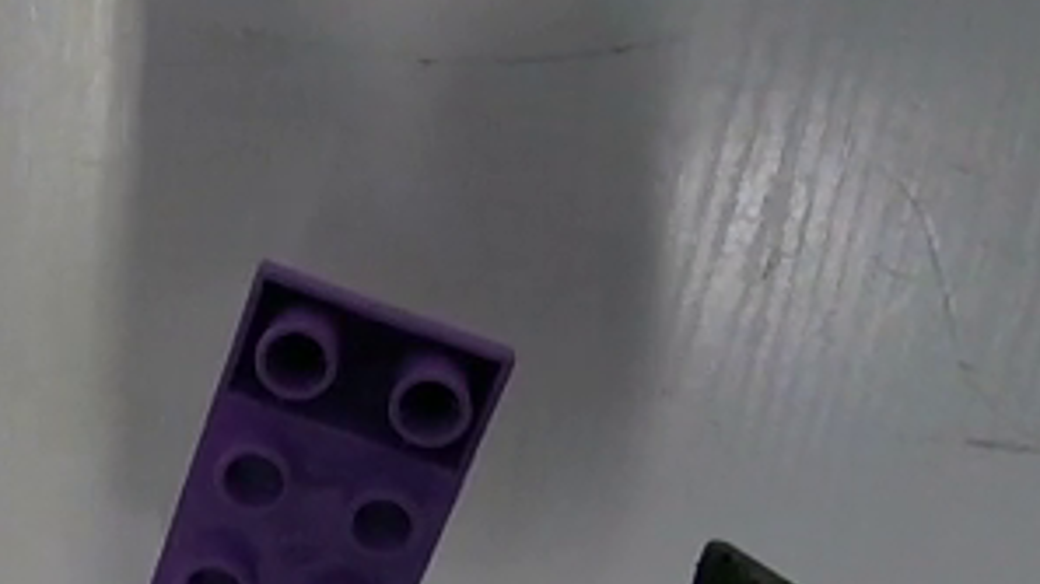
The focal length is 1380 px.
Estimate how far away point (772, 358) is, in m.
0.195
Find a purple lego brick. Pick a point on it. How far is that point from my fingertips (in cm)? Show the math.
Where the fingertips would meet: at (315, 570), depth ≈ 14.9 cm
Purple lego brick: at (348, 417), depth ≈ 15.9 cm
Ahead = object depth - fingertip depth = 15.9 - 14.9 = 1.0 cm
Right of the fingertips ≈ 0.3 cm
Down from the fingertips ≈ -1.6 cm
Distance = √(ahead² + right² + down²) = √(1.0² + 0.3² + (-1.6)²) = 1.9 cm
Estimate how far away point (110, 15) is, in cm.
18.2
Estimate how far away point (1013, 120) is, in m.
0.179
